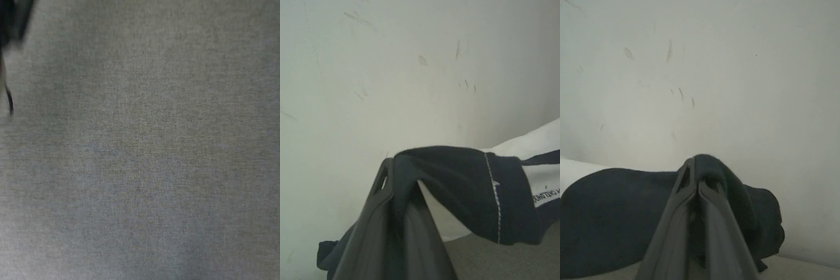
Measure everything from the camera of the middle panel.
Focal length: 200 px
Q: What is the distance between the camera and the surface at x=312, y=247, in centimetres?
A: 29.8 cm
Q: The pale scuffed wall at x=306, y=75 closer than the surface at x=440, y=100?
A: Yes
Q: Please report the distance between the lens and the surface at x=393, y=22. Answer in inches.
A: 9.0 in
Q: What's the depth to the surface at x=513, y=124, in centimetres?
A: 37.9 cm
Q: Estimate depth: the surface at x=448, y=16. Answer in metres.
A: 0.253 m
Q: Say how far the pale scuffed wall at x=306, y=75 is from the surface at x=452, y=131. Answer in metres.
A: 0.220 m
